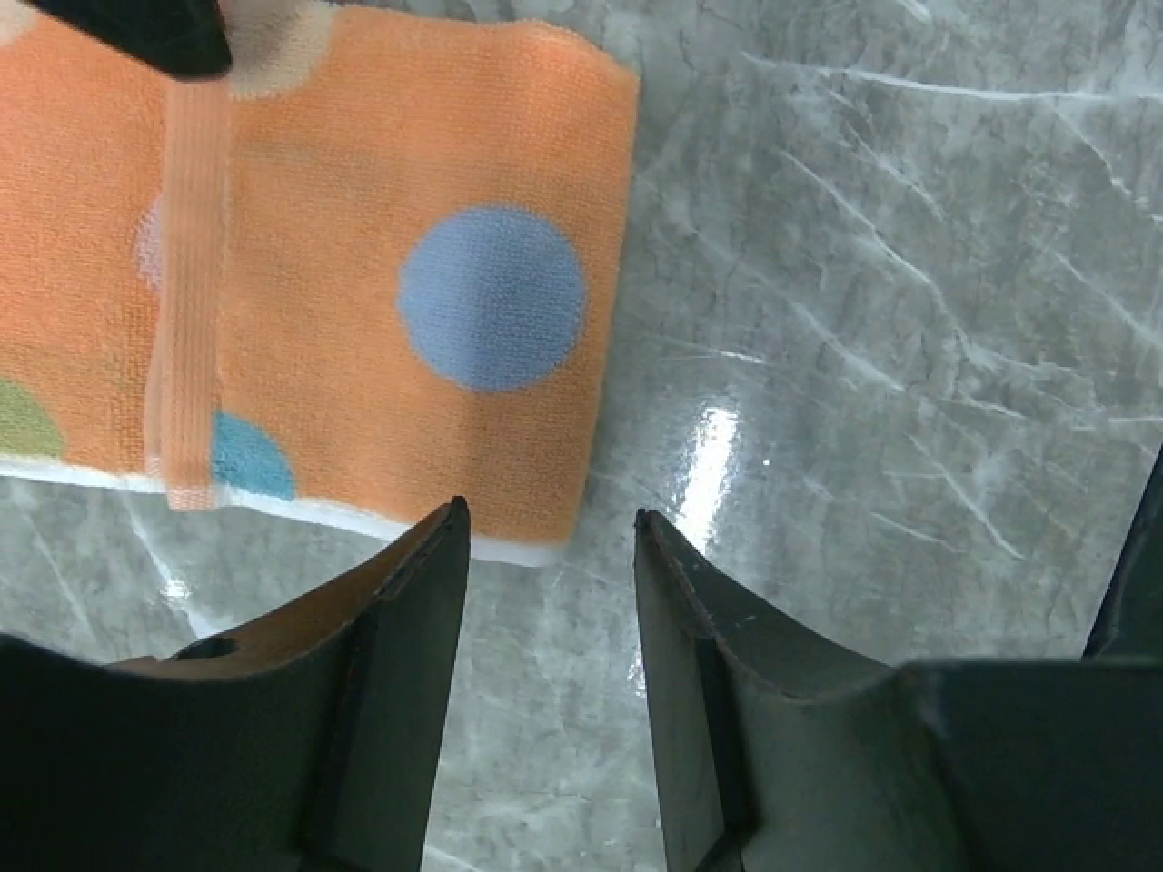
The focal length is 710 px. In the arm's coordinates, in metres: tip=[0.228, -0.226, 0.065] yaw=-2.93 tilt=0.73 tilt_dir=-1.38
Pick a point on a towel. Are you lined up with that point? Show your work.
Towel: pixel (402, 335)
Going straight down, the gripper lands at: (555, 491)
Offset right in the image ≈ -0.038 m
Offset up in the image ≈ 0.039 m
Image right, in the arm's axes = (cos(yaw), sin(yaw)) = (cos(-2.93), sin(-2.93)) = (-0.978, -0.210)
Image up, in the arm's axes = (-sin(yaw), cos(yaw)) = (0.210, -0.978)
Move = offset right × image right + offset up × image up = -0.038 × (-0.978, -0.210) + 0.039 × (0.210, -0.978) = (0.045, -0.030) m
New position = tip + move = (0.228, -0.226) + (0.045, -0.030) = (0.273, -0.256) m
Distance to move = √(0.045² + (-0.030)²) = 0.054 m
Lined up (within 0.02 m)? 0.054 ≥ 0.02, so no
